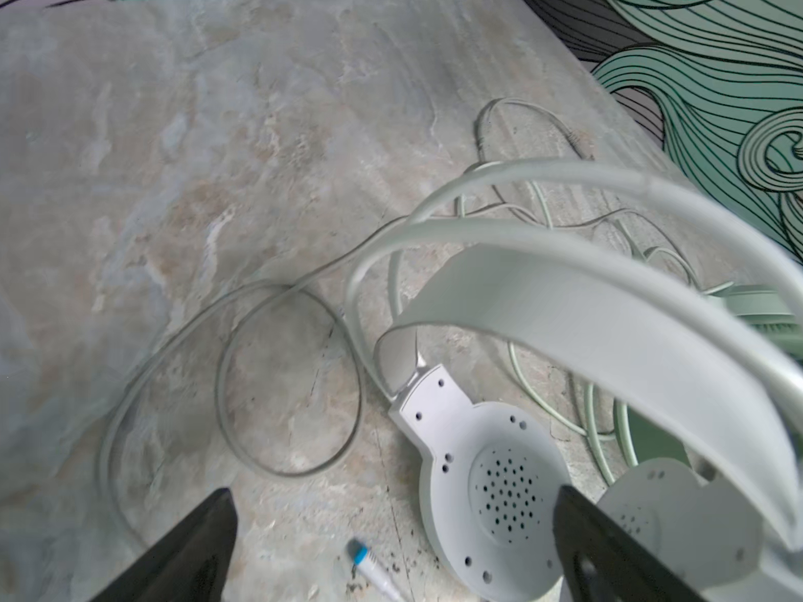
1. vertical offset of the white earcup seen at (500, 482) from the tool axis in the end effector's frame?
Down 90 millimeters
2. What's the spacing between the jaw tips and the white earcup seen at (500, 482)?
Approximately 134 millimeters
